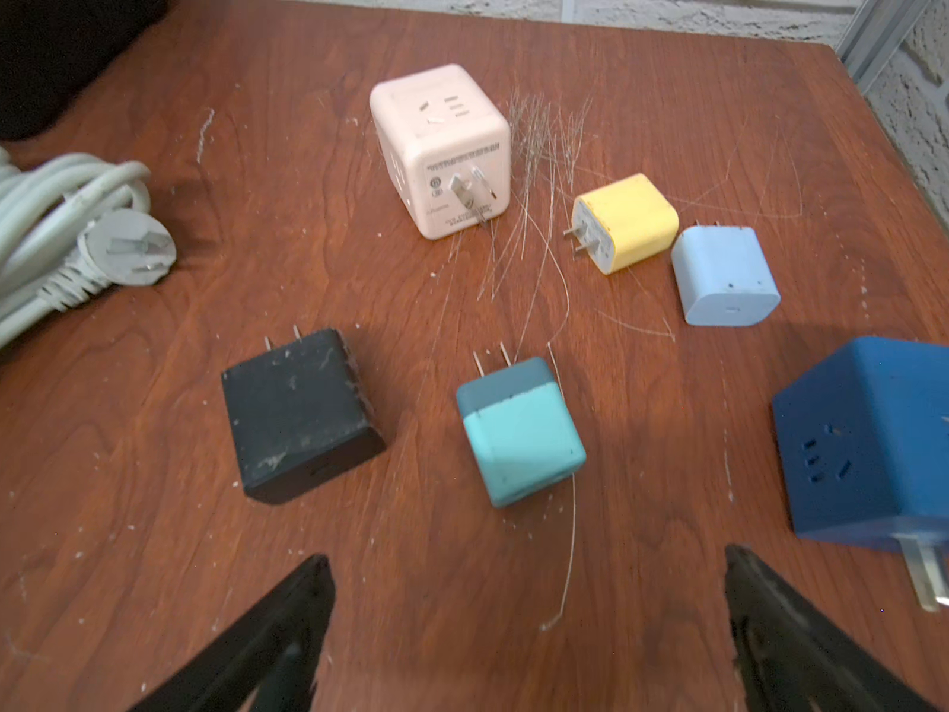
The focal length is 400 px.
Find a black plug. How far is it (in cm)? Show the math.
Pixel: (297, 419)
Opposite edges: (268, 350), (321, 483)
Size in the image = sqrt((321 - 268)^2 + (483 - 350)^2) = 143 px
Physical size ≈ 5.4 cm
Depth = focal length * physical size / size in the image = 400 * 5.4 / 143 = 15.1 cm
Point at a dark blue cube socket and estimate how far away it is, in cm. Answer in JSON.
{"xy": [932, 444], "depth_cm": 12.6}
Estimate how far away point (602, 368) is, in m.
0.194
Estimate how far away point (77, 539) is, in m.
0.148
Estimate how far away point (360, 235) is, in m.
0.220
